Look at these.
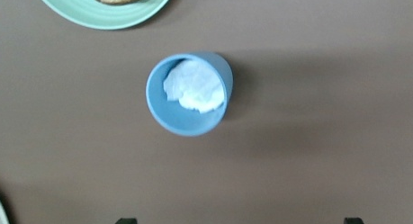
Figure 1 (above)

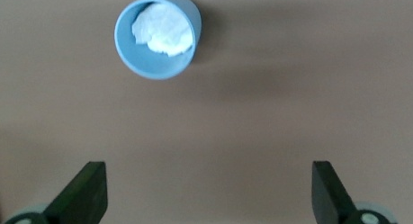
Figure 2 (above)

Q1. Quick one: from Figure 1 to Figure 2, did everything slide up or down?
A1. up

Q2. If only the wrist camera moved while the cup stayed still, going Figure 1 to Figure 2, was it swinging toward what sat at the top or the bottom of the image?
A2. the bottom

